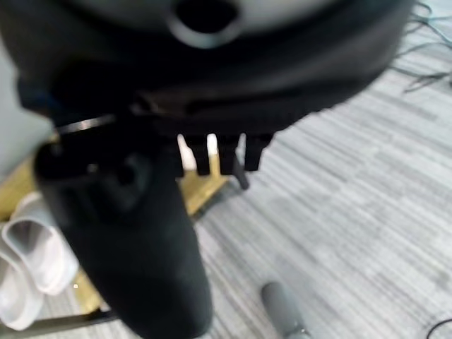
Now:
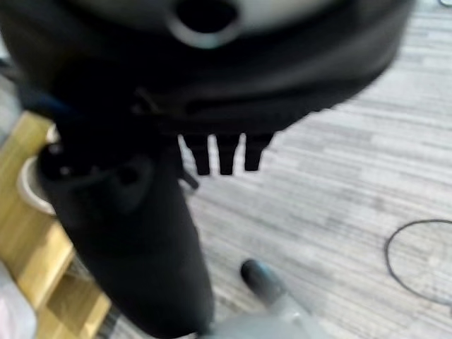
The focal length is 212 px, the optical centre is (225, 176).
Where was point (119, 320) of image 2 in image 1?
hidden
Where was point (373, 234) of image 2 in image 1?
[422, 309]
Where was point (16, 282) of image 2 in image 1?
hidden
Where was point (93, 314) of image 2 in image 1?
hidden
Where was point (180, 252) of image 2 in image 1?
on the gripper
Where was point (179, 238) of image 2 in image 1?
on the gripper
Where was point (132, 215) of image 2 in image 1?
on the gripper
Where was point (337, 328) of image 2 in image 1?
out of view
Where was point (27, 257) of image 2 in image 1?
hidden
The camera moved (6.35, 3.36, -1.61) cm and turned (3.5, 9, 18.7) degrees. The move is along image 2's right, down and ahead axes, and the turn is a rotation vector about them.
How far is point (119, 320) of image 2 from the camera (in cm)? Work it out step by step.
Same point in image 1: hidden, so can't triangulate
Depth: about 58.1 cm
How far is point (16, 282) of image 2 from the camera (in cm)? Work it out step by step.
Same point in image 1: hidden, so can't triangulate
Depth: about 38.1 cm
